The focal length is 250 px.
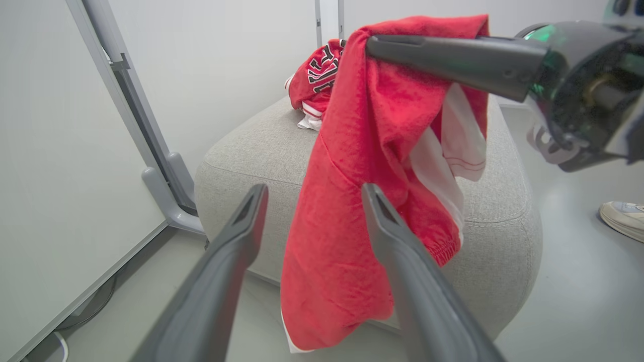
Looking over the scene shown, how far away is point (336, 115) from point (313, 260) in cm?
9.5

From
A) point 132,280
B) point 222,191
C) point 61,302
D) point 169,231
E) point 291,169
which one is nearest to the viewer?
point 291,169

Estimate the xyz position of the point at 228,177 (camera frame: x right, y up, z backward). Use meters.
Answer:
(-0.154, -0.007, -0.403)

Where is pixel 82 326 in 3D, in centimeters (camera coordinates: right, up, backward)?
(-54.7, -35.0, -52.5)

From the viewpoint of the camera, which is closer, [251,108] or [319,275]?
[319,275]

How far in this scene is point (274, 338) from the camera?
0.49m

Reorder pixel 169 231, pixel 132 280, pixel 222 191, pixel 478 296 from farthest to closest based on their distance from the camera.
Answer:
pixel 169 231 → pixel 132 280 → pixel 222 191 → pixel 478 296

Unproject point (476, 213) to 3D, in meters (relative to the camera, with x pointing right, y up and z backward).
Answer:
(0.176, -0.046, -0.278)

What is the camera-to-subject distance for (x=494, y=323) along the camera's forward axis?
1.008ft

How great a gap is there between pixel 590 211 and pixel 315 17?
135.0cm

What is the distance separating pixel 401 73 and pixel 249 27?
900 millimetres

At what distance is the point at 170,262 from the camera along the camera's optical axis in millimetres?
664

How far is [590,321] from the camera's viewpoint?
44.6 cm

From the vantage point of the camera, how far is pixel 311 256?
16.4cm

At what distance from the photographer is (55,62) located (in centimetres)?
41.4

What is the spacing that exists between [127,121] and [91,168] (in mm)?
126

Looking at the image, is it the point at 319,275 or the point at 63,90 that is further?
the point at 63,90

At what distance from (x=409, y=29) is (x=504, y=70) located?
0.05 meters

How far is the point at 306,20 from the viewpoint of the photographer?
1.18 m

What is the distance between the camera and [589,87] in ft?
0.28

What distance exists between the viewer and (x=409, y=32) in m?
0.12

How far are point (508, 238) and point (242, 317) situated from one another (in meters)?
0.52

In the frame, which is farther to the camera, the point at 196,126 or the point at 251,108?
the point at 251,108
